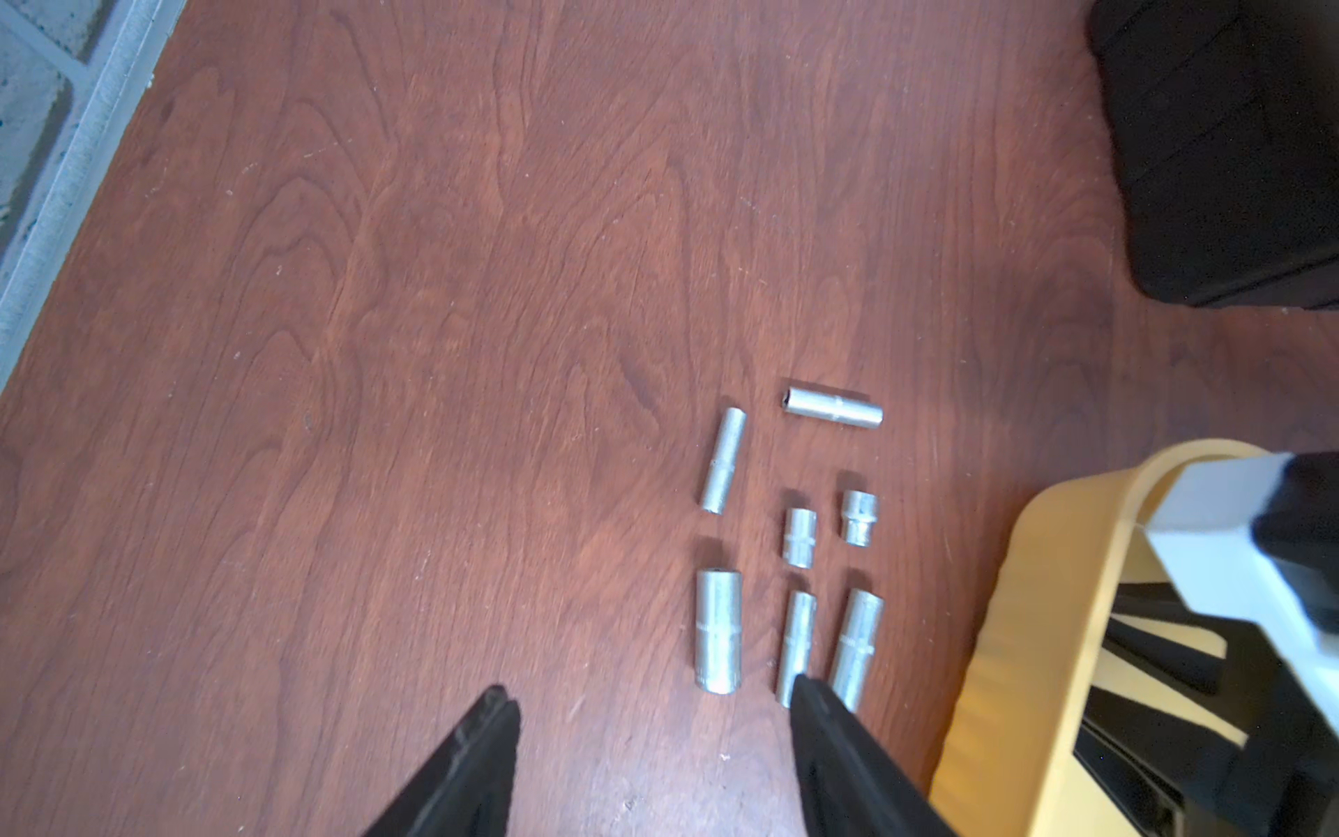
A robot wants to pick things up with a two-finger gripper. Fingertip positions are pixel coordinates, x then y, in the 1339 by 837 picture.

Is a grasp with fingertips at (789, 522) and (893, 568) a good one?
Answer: No

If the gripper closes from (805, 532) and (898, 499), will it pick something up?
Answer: No

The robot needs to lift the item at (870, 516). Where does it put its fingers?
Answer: [[846, 473], [854, 559]]

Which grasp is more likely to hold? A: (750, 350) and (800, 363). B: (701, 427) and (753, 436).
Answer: B

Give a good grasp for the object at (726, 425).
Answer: [[688, 450], [754, 472]]

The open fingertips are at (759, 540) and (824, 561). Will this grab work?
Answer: Yes

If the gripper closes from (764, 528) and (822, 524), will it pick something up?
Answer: Yes

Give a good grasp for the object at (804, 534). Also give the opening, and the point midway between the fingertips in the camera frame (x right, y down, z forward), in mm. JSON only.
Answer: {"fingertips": [[765, 518], [824, 552]], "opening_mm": 31, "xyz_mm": [63, 49, 223]}

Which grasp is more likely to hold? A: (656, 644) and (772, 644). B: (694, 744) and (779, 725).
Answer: A

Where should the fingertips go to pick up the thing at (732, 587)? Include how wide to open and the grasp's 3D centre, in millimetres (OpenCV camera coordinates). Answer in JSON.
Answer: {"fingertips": [[669, 621], [759, 624]], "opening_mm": 41, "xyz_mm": [24, 84, 213]}

